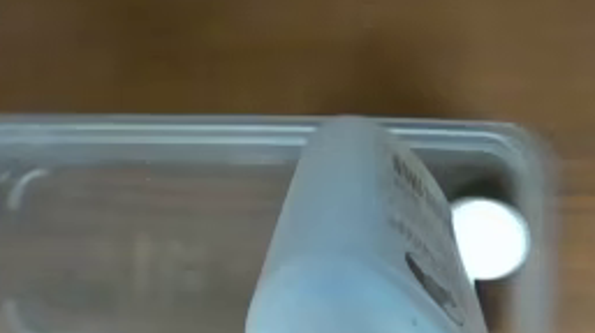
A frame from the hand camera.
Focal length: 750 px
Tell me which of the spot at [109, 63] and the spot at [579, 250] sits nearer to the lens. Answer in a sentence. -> In this photo, of the spot at [109, 63] and the spot at [579, 250], the one closer to the camera is the spot at [579, 250].
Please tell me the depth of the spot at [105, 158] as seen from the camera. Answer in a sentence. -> The camera is separated from the spot at [105, 158] by 447 mm.
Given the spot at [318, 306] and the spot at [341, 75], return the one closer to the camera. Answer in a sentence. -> For the spot at [318, 306] versus the spot at [341, 75], closer to the camera is the spot at [318, 306].
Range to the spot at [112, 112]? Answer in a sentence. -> The spot at [112, 112] has a depth from the camera of 448 mm.
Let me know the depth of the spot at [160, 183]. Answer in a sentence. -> The depth of the spot at [160, 183] is 436 mm.
